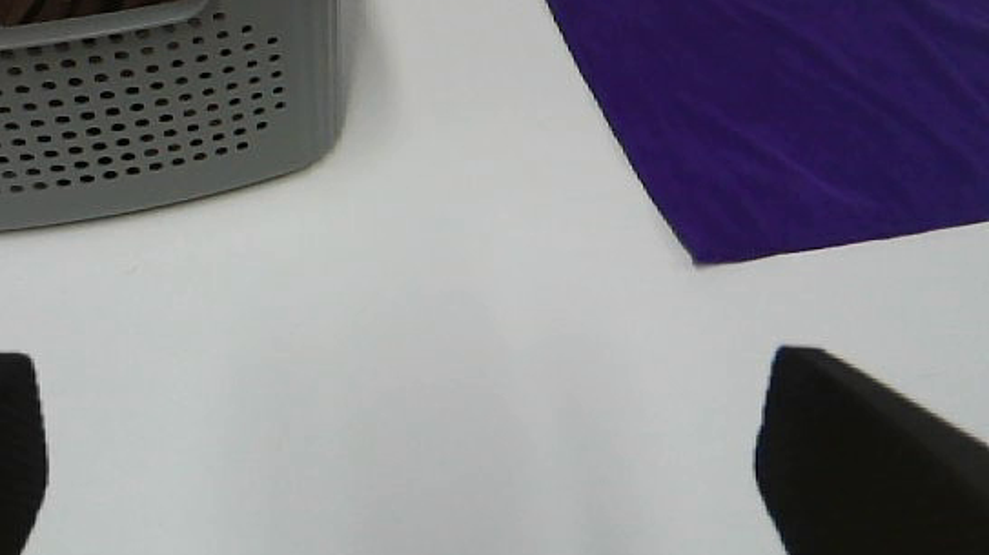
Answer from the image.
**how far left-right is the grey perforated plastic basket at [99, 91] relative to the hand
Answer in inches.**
4.8 in to the left

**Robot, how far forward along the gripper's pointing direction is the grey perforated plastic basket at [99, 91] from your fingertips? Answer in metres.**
0.264 m

